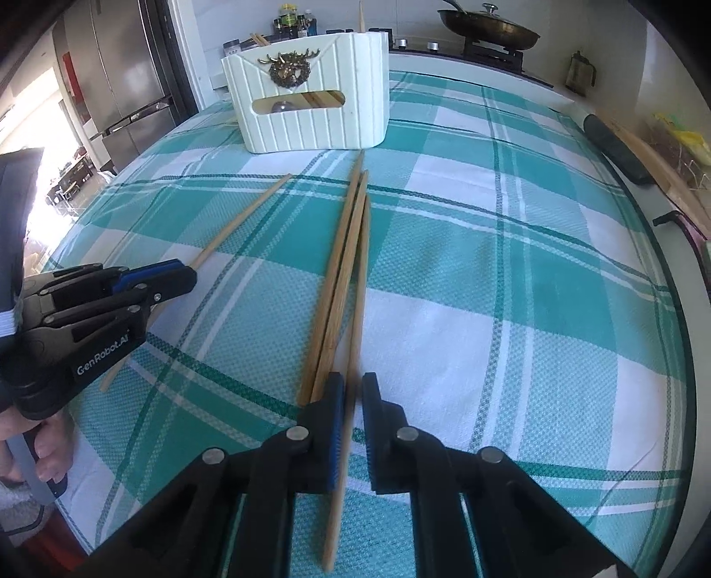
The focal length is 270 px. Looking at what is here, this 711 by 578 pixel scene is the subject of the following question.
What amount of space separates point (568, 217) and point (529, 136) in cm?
19.8

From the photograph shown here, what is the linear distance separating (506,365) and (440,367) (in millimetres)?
38

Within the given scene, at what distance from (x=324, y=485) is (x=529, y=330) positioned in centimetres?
13.6

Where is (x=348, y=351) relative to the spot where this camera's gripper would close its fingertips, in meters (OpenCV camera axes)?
(-0.002, -0.015, 0.007)

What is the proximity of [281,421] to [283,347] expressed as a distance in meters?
0.039

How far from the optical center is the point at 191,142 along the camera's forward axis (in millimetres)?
328

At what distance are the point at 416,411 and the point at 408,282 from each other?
0.073 meters

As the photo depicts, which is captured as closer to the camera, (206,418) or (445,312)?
(206,418)

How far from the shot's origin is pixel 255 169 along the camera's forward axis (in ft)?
0.790

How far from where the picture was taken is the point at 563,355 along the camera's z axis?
123 millimetres

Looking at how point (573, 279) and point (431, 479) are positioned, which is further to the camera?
point (573, 279)

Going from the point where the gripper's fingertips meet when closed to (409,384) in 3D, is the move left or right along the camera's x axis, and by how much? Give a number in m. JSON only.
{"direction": "right", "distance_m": 0.027}

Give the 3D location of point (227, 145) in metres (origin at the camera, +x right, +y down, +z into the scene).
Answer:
(-0.165, -0.217, 0.292)

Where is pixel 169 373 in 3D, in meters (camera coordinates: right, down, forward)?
(-0.109, 0.040, 0.134)

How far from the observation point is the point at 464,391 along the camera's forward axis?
0.397 feet

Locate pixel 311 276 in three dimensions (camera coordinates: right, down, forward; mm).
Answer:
(-23, -18, 162)

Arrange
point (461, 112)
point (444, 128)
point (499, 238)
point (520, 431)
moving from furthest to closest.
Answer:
1. point (461, 112)
2. point (444, 128)
3. point (499, 238)
4. point (520, 431)

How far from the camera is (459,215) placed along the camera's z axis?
0.604 feet

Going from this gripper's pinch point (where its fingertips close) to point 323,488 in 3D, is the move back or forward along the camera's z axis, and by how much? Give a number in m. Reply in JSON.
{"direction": "back", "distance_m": 0.066}

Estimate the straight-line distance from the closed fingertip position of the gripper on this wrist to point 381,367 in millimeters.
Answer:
16

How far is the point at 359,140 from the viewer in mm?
234

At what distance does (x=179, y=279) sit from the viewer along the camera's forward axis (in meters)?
0.154

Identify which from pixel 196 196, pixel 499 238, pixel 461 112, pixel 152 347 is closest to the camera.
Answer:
pixel 152 347

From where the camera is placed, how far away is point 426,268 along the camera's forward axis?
0.522 ft

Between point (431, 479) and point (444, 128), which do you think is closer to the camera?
point (431, 479)

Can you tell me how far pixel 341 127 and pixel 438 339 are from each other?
0.217m

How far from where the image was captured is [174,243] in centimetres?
19.5
